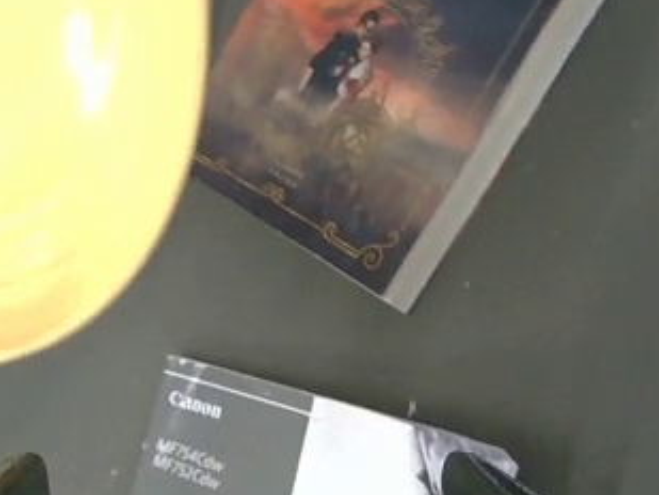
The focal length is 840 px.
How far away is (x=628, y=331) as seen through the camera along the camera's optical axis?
0.943 ft

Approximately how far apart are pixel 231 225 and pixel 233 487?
0.121m

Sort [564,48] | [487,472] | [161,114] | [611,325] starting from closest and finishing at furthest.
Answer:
[487,472], [161,114], [611,325], [564,48]

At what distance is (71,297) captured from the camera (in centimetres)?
20.1

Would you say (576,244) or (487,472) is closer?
(487,472)

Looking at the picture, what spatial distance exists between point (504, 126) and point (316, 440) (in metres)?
0.136

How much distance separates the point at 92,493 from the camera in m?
0.385

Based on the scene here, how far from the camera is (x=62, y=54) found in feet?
0.635

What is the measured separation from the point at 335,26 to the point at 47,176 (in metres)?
0.186

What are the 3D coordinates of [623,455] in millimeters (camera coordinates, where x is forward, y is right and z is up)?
(276, 97, -69)

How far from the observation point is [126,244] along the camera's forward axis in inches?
7.51

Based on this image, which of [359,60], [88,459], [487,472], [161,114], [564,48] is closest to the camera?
[487,472]

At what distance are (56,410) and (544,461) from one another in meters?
0.248

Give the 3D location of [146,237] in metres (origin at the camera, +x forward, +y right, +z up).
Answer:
(0.186, -0.041, 0.002)

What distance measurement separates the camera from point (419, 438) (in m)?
0.282

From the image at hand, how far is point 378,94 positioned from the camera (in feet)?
1.114

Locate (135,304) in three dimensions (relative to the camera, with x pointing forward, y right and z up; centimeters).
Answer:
(40.5, -9.5, -2.8)

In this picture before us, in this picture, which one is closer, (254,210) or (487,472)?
(487,472)

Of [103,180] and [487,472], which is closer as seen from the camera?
[487,472]

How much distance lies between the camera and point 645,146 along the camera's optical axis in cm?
30.4

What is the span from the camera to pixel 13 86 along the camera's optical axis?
20.2 centimetres

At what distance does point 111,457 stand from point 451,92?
0.224 metres

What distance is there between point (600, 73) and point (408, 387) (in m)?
0.134
